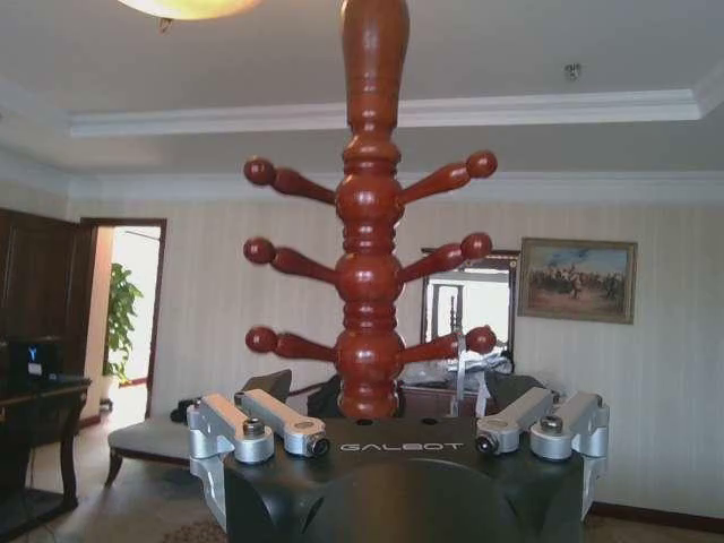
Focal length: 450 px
Between the red wooden coat stand seen at (370,226) and the spot at (204,269), which is nearer the lens?
Answer:
The red wooden coat stand seen at (370,226) is the nearer one.
Are the camera and the spot at (166,483) separated by more than 2m? Return a boolean.
Answer:
True
what is distance between the spot at (27,438) and the spot at (166,483)
Use meters.
Answer:
1.04m or so.
What is the range offset of the spot at (53,258) behind the spot at (462,96)? Use meters.
Answer:
Around 1.46m, I think.
hey which is further back, the spot at (118,233) or the spot at (127,499)
Answer:
The spot at (118,233) is the more distant one.
How far is the spot at (204,269) to the spot at (127,499)? Use meters.
Answer:
Roughly 1.90m in a straight line.
Depth estimate for the spot at (27,438), please. Use meters.
Answer:
The camera is 2.62m from the spot at (27,438).
How far is the red wooden coat stand seen at (370,226) from the spot at (462,96)? Use meters.
Answer:
Just about 2.31m.
